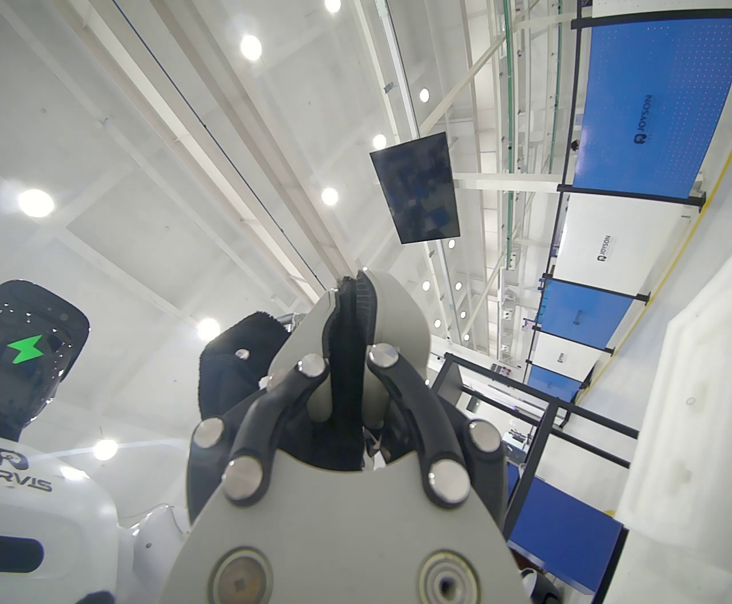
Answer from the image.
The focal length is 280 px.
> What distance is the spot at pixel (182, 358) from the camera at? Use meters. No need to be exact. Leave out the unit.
3.9
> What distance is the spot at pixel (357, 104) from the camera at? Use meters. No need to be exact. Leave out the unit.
4.3
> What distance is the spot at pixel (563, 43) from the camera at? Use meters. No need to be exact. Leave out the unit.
4.0
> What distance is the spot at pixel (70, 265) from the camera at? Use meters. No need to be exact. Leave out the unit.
2.9
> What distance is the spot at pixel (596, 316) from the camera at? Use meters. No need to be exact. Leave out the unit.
3.7
